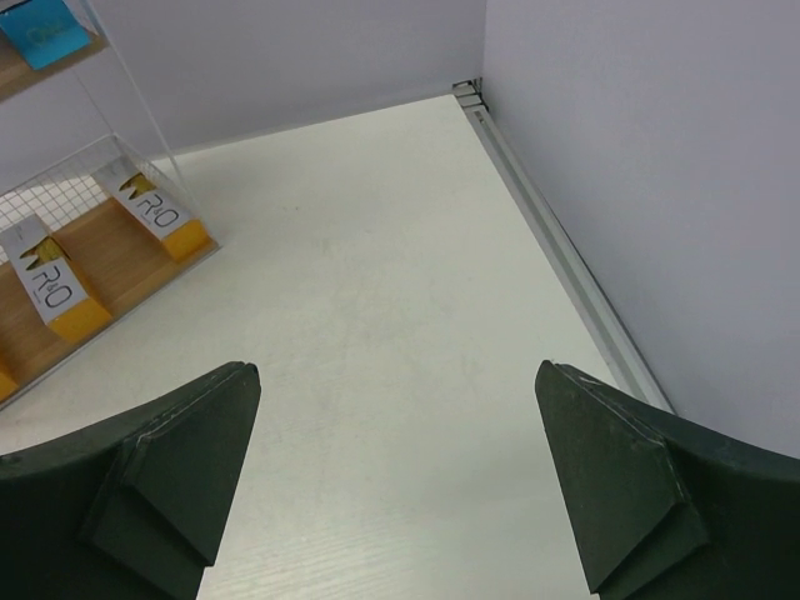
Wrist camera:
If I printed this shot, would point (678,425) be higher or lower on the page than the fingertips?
Lower.
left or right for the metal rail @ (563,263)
Right.
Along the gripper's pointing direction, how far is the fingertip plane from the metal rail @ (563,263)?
29.6 centimetres.
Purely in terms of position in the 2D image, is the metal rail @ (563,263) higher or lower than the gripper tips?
Higher.
